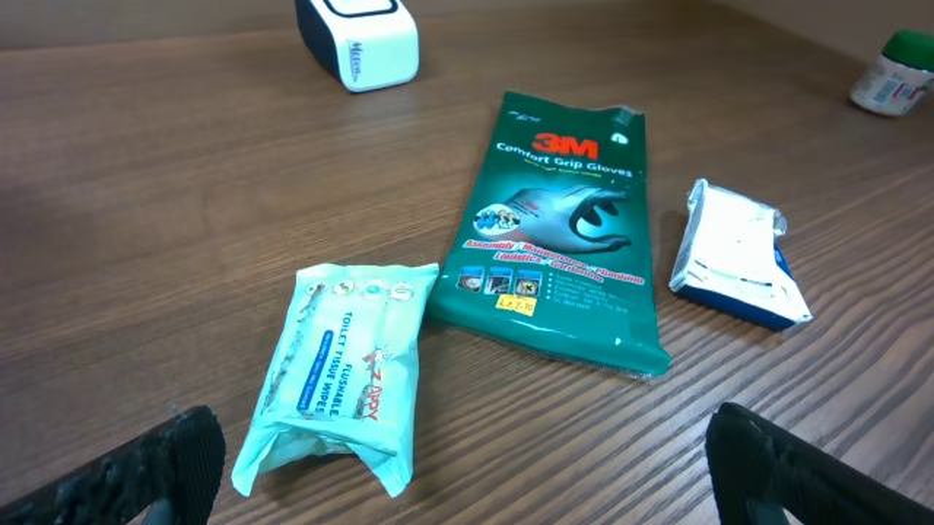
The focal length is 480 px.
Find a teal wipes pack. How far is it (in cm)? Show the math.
Location: (343, 371)
Edges: (268, 369), (414, 388)
Size in the image = √((414 - 268)² + (388 - 369)²) = 147 px
Actual size ≈ 6.6 cm
Depth = focal length · actual size / size in the image = 480 · 6.6 / 147 = 21.6 cm
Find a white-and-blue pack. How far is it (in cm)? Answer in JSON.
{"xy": [742, 255], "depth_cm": 32.8}
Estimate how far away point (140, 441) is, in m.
0.075
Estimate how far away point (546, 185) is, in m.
0.366
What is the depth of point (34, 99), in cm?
39.1
